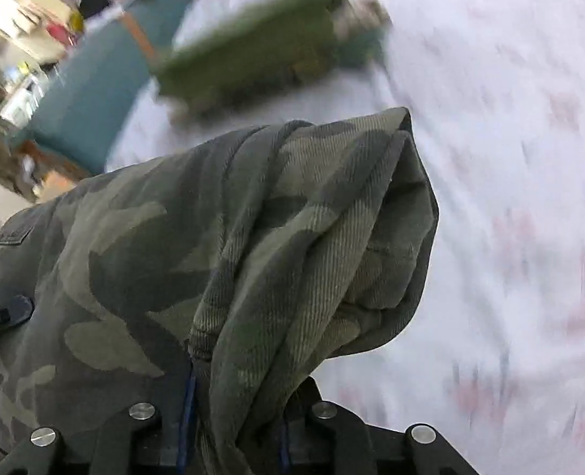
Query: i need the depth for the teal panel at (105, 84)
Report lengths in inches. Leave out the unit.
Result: 22.8
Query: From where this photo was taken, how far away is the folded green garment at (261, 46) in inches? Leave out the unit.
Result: 13.9
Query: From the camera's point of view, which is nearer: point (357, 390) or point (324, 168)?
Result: point (324, 168)
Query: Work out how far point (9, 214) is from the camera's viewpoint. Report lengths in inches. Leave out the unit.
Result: 70.4
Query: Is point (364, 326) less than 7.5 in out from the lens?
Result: Yes.
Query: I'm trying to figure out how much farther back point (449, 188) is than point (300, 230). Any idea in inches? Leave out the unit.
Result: 7.0
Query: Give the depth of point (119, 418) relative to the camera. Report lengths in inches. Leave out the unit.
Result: 2.4
